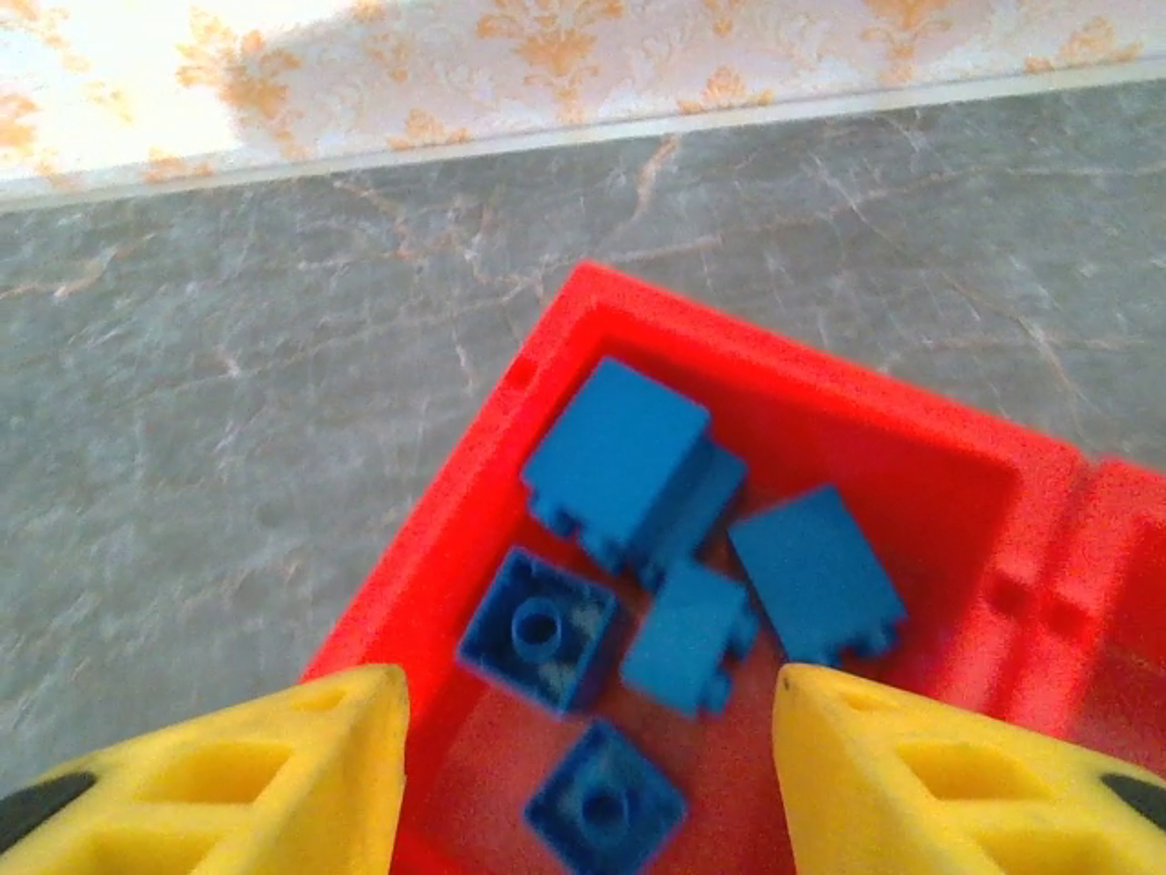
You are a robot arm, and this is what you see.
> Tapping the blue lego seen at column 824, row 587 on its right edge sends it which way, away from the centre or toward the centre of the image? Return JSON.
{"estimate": "toward the centre"}
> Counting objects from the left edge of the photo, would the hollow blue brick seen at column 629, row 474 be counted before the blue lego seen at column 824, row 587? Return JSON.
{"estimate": "yes"}
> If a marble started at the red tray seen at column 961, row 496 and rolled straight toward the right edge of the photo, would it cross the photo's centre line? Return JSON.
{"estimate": "no"}
